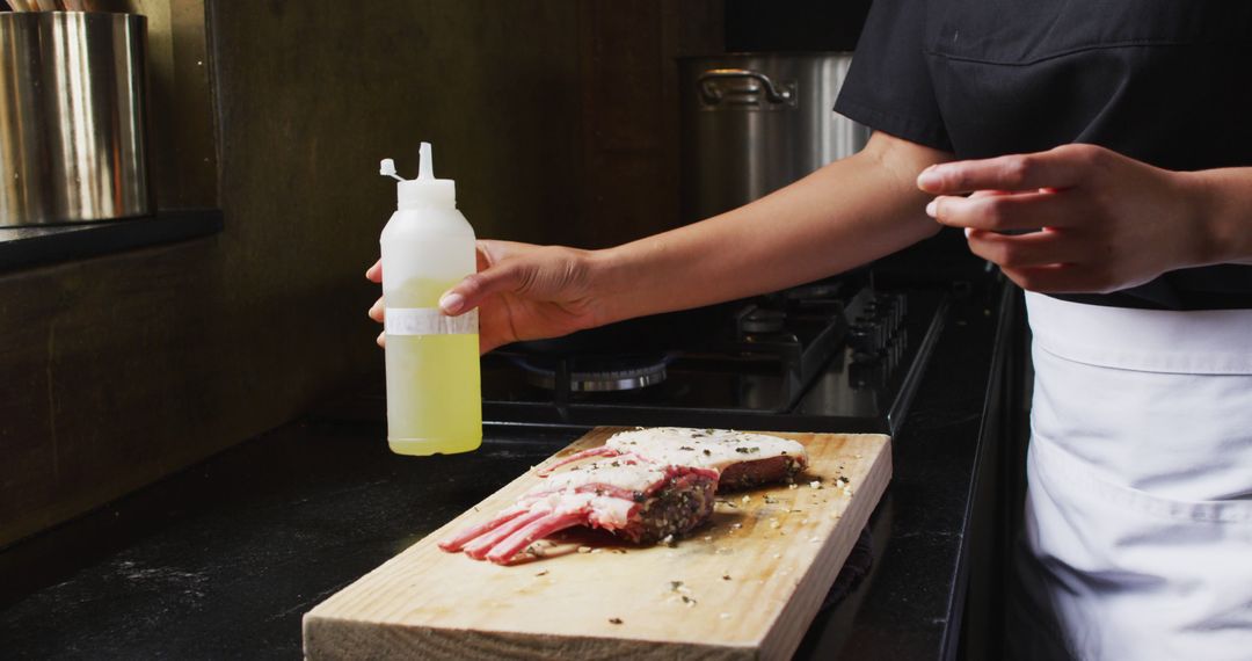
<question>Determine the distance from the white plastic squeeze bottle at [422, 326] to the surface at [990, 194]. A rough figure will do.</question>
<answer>0.4 metres</answer>
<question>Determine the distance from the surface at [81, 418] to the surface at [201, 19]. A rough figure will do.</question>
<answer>0.4 metres</answer>
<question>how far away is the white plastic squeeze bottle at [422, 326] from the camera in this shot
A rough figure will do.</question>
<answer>1.5 metres</answer>
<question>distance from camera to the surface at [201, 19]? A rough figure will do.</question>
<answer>1.8 metres</answer>
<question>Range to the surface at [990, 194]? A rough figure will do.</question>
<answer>1.3 metres</answer>
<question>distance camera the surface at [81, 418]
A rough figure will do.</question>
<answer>1.6 metres</answer>
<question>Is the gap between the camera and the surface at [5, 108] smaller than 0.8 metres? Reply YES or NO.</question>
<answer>NO</answer>
